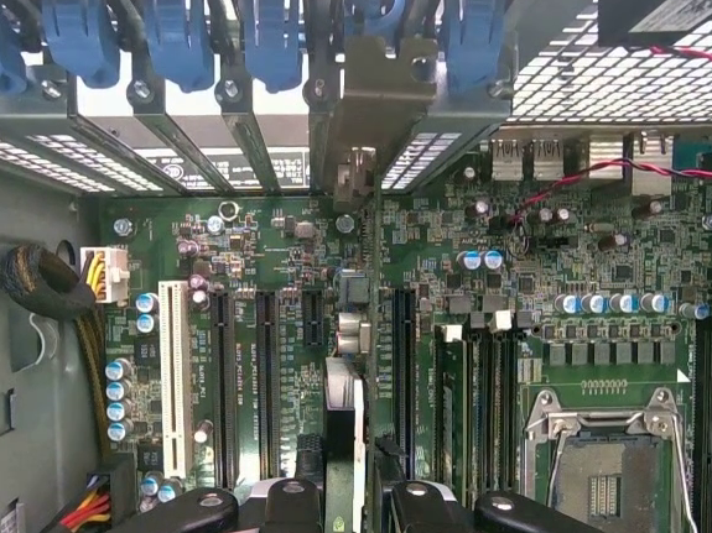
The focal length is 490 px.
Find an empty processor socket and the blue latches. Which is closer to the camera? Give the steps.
Empty processor socket: at (603, 471), depth: about 22.7 cm
Blue latches: at (182, 47), depth: about 9.9 cm
Comparison: 9.9 < 22.7
Closer: blue latches
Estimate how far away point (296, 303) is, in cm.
22.2
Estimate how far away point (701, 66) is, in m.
0.132
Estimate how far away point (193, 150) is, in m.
0.147
